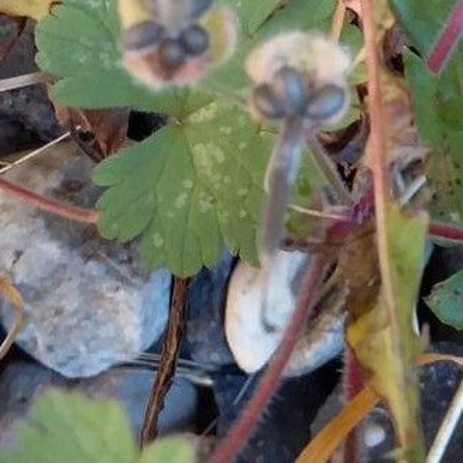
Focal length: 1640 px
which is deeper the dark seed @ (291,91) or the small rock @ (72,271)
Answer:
the small rock
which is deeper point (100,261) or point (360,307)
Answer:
point (100,261)
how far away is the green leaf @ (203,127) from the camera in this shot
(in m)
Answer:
approximately 0.181 metres
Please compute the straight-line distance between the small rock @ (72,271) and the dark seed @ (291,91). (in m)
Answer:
approximately 0.077 metres
